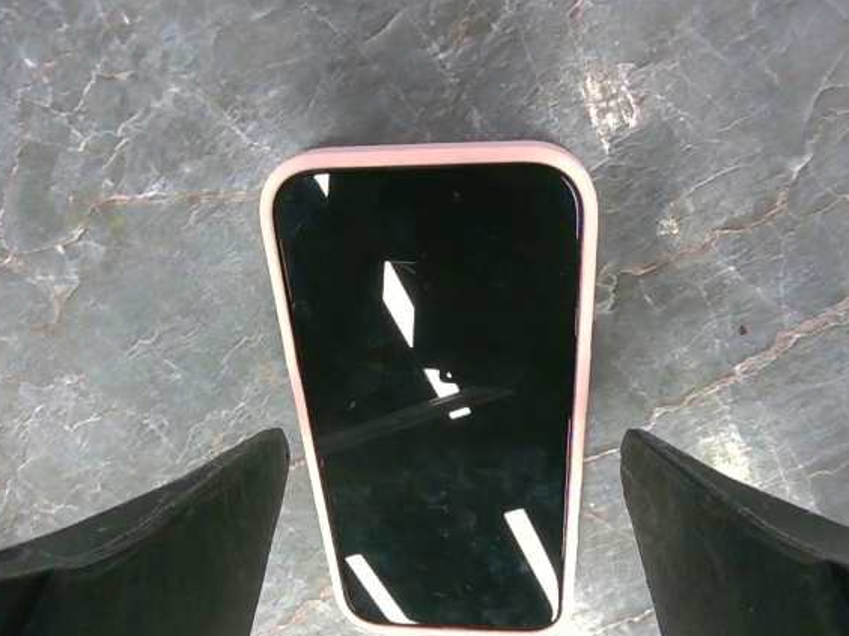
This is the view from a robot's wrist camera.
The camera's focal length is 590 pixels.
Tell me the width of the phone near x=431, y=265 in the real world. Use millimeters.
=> about 76 mm
